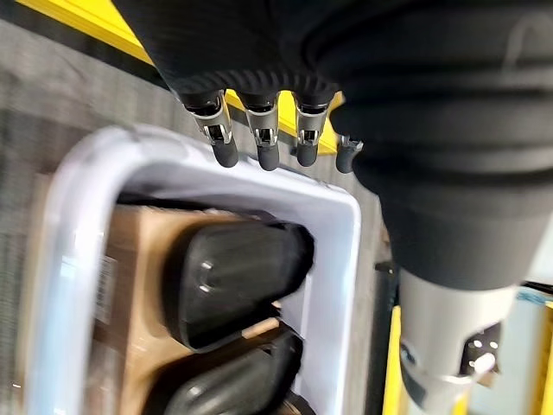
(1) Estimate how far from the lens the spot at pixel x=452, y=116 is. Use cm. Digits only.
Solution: 4.5
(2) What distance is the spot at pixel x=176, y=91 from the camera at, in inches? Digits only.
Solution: 3.7
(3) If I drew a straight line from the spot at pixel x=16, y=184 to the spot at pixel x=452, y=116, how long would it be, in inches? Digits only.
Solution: 27.3
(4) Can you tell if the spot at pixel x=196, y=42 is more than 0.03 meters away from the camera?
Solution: yes
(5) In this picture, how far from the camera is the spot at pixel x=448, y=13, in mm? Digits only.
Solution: 40
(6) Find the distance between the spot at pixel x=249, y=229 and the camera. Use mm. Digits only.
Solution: 384
